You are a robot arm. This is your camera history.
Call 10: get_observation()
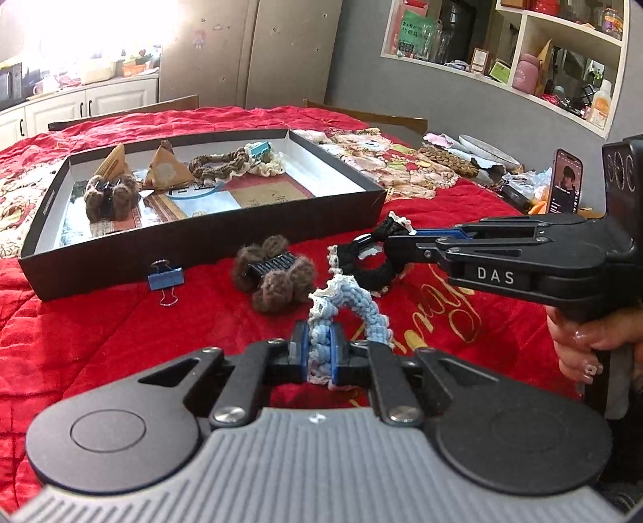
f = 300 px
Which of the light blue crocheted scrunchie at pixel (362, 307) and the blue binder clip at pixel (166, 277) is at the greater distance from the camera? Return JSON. {"value": "blue binder clip"}
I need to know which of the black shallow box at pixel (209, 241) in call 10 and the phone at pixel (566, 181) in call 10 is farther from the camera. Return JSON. {"value": "phone"}
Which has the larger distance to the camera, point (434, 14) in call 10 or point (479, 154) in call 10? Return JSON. {"value": "point (434, 14) in call 10"}
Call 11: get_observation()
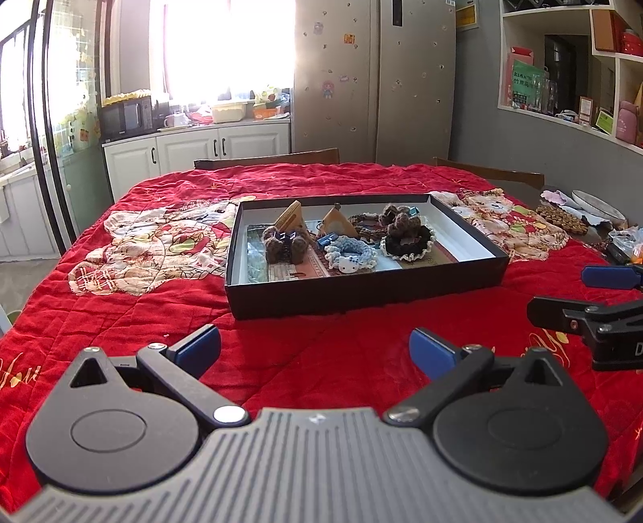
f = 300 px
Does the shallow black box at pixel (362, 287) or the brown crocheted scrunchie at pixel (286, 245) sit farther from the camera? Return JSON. {"value": "brown crocheted scrunchie"}
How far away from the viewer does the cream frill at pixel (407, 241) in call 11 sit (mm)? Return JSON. {"value_mm": 364}
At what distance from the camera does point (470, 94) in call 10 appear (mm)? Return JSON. {"value_mm": 872}
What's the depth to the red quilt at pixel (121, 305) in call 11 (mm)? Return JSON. {"value_mm": 283}
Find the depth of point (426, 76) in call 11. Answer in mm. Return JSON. {"value_mm": 1357}
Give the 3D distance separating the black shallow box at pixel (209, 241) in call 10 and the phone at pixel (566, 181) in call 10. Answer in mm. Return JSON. {"value_mm": 568}
